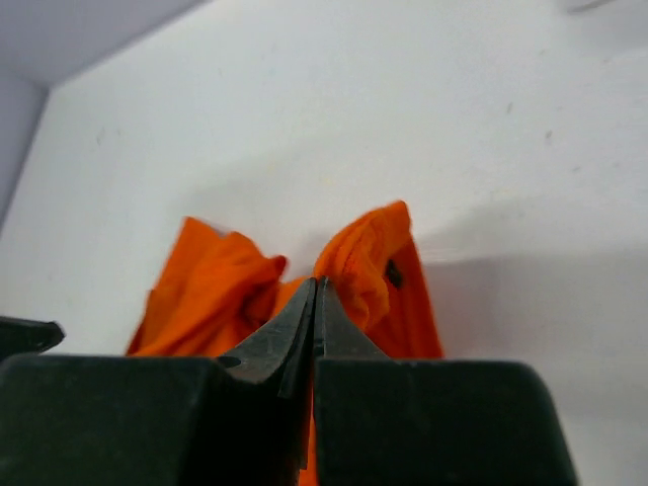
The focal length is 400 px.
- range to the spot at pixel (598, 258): 223 millimetres.
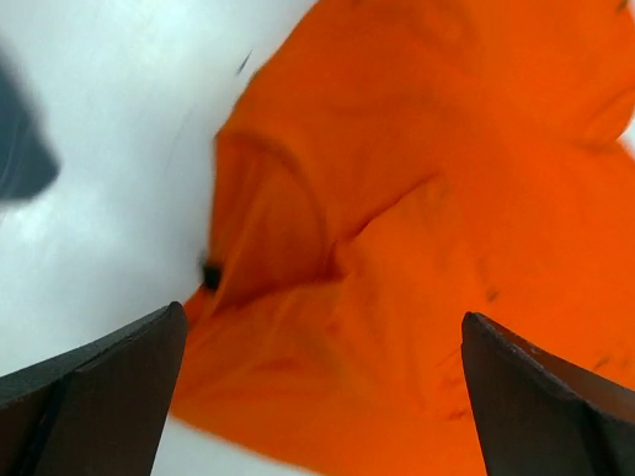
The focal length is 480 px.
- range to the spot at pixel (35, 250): 253 millimetres.
